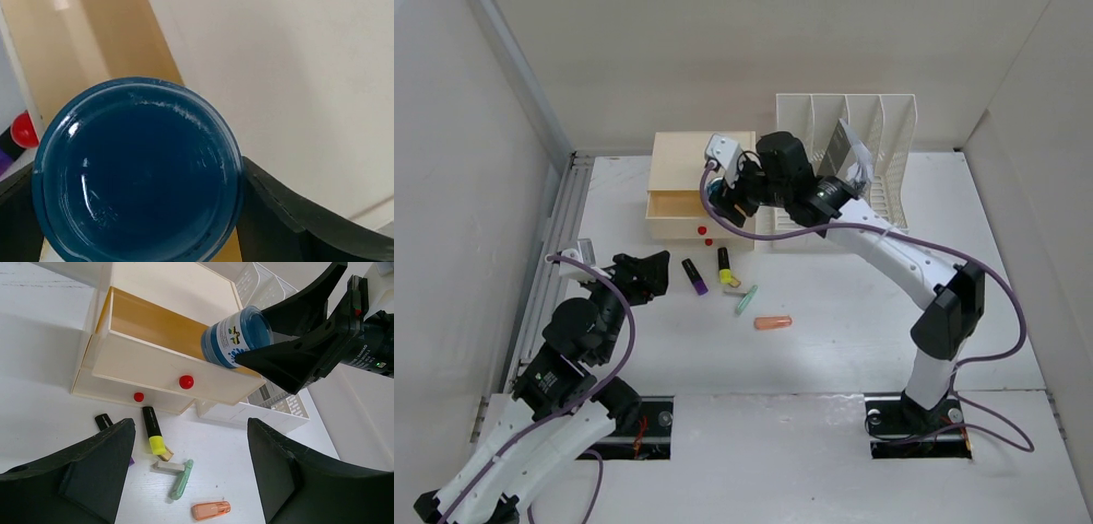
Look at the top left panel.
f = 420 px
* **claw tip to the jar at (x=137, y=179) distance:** 0.019 m
